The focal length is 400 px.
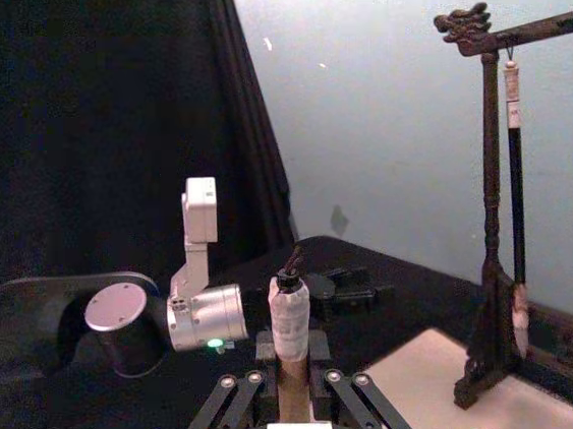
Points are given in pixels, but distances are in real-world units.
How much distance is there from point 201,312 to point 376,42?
0.496 metres

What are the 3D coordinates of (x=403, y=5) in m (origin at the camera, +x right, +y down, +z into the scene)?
(0.165, -0.296, 0.570)

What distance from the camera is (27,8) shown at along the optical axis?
73.7 cm

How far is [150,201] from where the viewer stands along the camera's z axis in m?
0.893

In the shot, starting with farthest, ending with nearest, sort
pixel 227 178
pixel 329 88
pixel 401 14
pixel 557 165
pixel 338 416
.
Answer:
pixel 227 178
pixel 329 88
pixel 401 14
pixel 557 165
pixel 338 416

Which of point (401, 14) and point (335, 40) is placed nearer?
point (401, 14)

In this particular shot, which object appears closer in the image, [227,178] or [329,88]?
[329,88]

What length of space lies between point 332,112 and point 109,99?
0.466 metres

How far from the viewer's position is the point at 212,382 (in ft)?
1.714

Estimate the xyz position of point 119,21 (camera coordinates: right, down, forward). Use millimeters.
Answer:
(-352, -407, 828)

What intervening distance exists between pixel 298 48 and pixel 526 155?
19.22 inches

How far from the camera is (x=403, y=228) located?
2.367 feet

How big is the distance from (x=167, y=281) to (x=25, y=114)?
45.2 cm

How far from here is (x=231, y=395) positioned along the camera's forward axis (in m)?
0.126

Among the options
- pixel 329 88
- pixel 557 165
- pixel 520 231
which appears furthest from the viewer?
pixel 329 88

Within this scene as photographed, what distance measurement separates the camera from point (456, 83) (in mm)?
542

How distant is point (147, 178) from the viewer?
885 mm

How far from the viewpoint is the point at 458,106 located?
55.0cm

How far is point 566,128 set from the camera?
44.7cm

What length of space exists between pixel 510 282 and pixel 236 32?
0.836 meters

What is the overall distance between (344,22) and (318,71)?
11.9cm

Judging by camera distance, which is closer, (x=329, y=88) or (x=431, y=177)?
(x=431, y=177)

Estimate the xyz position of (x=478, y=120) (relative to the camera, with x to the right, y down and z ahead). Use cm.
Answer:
(25.1, -12.3, 53.1)
